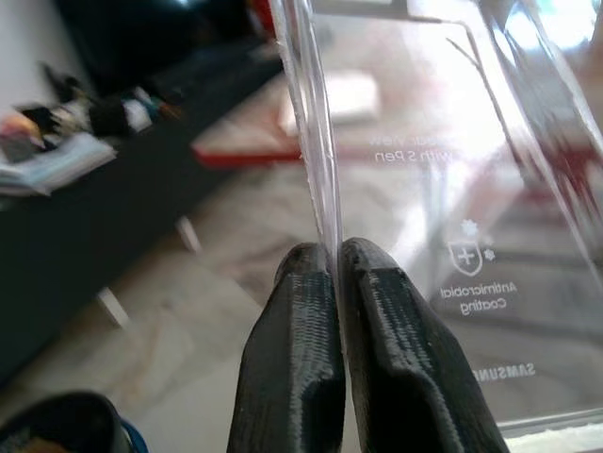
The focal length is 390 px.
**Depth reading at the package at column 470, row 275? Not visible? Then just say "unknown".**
11.5 centimetres.

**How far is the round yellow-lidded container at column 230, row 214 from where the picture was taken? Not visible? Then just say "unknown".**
unknown

